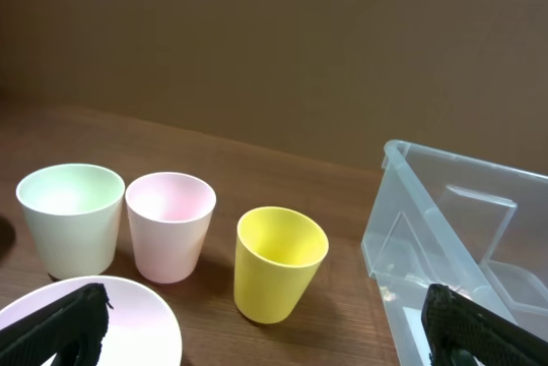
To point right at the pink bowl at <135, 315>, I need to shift 9.6 centimeters left and 12.0 centimeters down.
